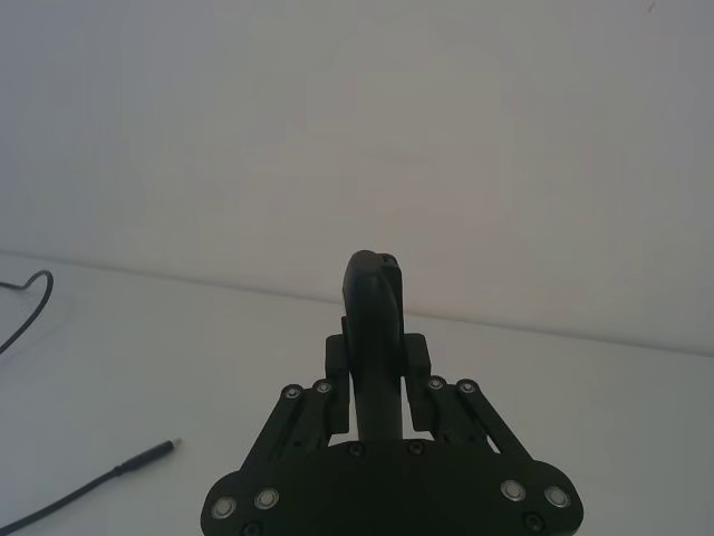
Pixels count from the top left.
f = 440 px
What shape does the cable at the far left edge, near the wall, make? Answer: It bends over in a curved, hook-like arch.
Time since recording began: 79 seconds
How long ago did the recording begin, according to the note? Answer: 79 seconds
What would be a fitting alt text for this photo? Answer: A black robotic gripper above a plain white surface, with dark cables off to the left.
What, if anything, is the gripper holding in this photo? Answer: It is holding a dark, elongated object with a rounded end between its jaws.
How far off is the spot at <370, 285> from whoever took this picture? Answer: Approx. 0.151 m.
